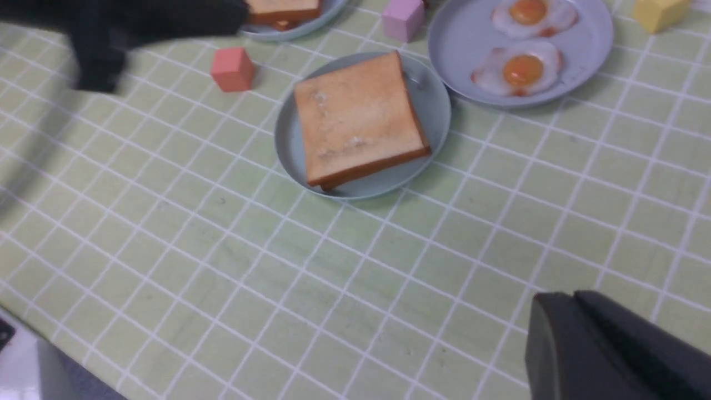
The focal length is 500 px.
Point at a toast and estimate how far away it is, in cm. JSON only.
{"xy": [361, 126], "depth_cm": 49.9}
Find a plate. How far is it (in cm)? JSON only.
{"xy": [428, 93], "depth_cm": 54.6}
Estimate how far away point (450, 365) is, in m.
0.423
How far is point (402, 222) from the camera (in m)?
0.491
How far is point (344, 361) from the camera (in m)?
0.444
